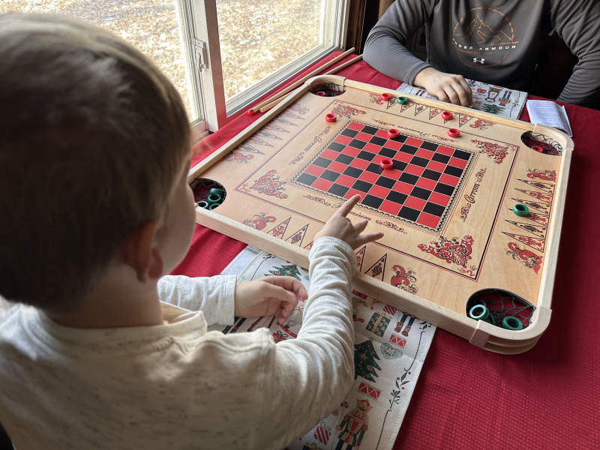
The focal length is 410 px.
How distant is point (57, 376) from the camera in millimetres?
420

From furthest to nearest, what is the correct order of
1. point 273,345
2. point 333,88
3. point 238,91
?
point 238,91 → point 333,88 → point 273,345

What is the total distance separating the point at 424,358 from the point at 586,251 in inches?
19.9

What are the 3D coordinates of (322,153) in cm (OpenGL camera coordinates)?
(6, 20, -112)

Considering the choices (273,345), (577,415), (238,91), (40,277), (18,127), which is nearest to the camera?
(18,127)

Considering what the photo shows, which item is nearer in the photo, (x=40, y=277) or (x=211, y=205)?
(x=40, y=277)

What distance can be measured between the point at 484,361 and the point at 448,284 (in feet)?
0.49

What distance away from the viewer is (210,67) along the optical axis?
1.44 meters

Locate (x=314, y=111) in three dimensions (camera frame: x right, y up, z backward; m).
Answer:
(0.05, 0.36, -1.30)

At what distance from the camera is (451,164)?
1081 mm

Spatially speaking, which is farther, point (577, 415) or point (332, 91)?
point (332, 91)

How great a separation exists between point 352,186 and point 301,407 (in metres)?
0.61

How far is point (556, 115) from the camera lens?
1312mm

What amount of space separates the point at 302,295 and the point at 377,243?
216 mm

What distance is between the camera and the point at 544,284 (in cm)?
79

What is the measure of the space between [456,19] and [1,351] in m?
1.88

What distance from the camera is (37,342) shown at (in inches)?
17.0

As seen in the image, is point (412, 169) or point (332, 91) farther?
point (332, 91)

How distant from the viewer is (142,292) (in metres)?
0.47

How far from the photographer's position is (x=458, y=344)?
0.73m

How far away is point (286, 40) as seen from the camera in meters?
2.03

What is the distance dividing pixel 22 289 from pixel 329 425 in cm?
45

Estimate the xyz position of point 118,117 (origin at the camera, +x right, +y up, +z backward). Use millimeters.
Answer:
(-153, 91, -343)
